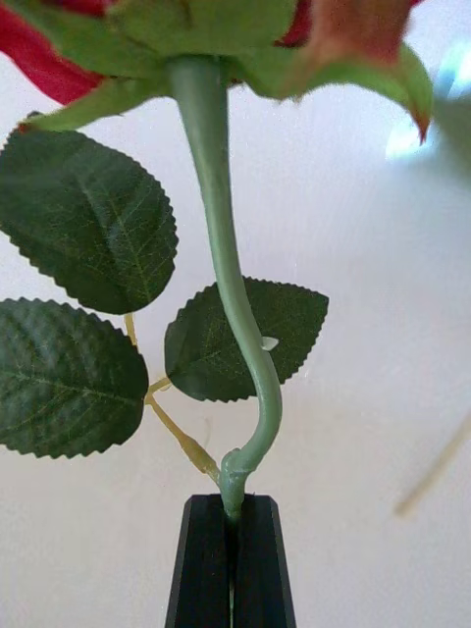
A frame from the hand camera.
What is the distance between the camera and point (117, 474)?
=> Approximately 20.1 centimeters
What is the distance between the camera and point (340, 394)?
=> Approximately 22.9 centimeters
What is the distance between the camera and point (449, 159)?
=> Approximately 22.9 centimeters
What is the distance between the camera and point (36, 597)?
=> Approximately 19.8 centimeters
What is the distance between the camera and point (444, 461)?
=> Approximately 25.6 centimeters
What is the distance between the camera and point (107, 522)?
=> Approximately 20.3 centimeters
